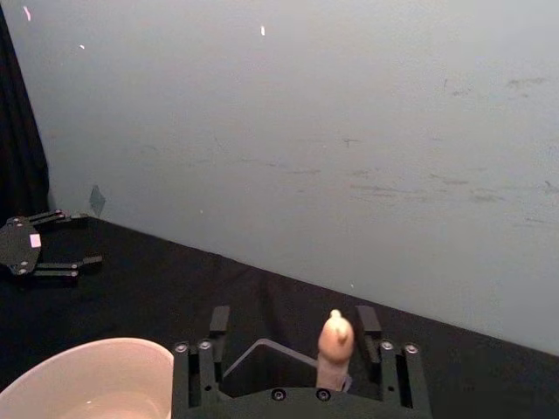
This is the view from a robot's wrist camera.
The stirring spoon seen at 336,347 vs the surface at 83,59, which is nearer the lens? stirring spoon seen at 336,347
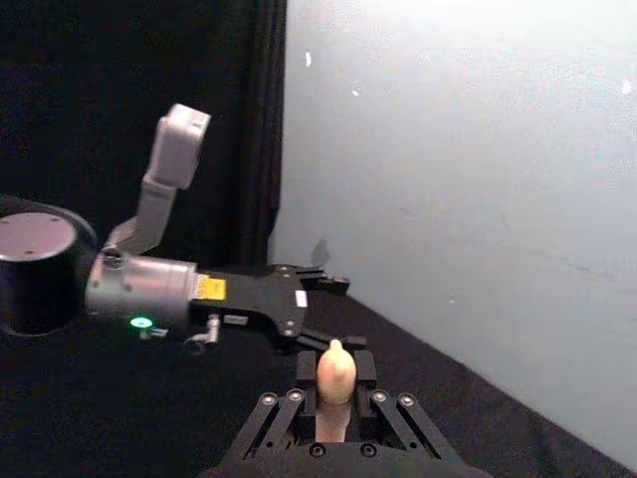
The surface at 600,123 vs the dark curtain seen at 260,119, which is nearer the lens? surface at 600,123
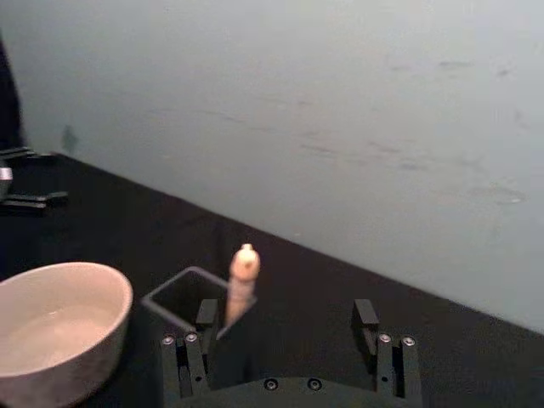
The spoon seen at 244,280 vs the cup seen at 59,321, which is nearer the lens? spoon
